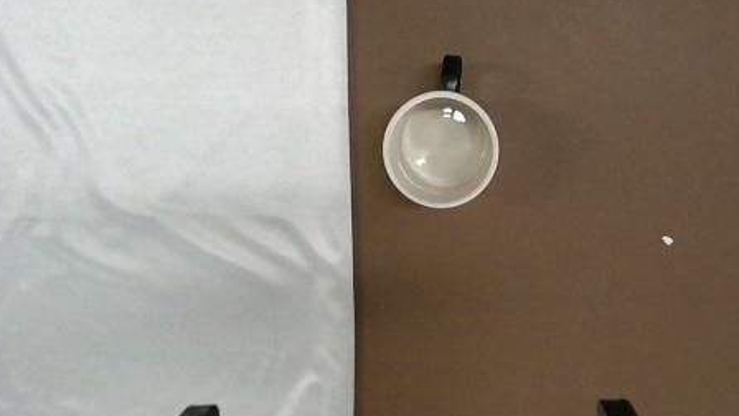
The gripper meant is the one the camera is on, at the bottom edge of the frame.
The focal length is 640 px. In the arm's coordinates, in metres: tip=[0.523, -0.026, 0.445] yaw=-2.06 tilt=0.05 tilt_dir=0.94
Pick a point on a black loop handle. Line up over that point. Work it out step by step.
Black loop handle: at (452, 61)
Spot straight below the gripper: (460, 199)
Offset right in the picture ≈ -0.007 m
Offset up in the picture ≈ 0.117 m
Picture right, in the arm's axes = (cos(yaw), sin(yaw)) = (cos(-2.06), sin(-2.06)) = (-0.470, -0.883)
Picture up, in the arm's axes = (-sin(yaw), cos(yaw)) = (0.883, -0.470)
Move = offset right × picture right + offset up × picture up = -0.007 × (-0.470, -0.883) + 0.117 × (0.883, -0.470) = (0.107, -0.049) m
New position = tip + move = (0.523, -0.026) + (0.107, -0.049) = (0.630, -0.075) m
Distance to move = √(0.107² + (-0.049)²) = 0.118 m
Already lined up (within 0.02 m)? 0.118 ≥ 0.02, so no
